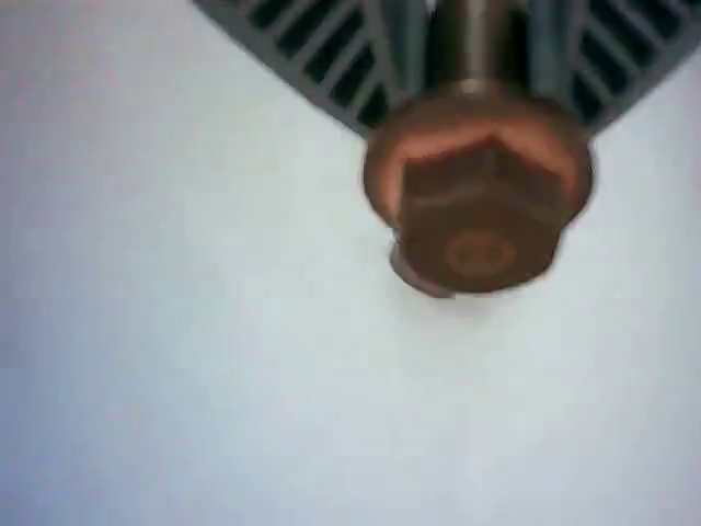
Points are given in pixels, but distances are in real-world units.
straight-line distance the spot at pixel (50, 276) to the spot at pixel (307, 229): 4.7 in
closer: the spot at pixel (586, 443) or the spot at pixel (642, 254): the spot at pixel (642, 254)
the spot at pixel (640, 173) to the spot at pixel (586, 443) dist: 5.2 in
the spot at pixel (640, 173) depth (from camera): 7.8 in
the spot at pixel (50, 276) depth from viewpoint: 8.9 in
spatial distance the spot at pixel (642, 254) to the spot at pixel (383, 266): 4.2 in
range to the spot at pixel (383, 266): 8.5 in
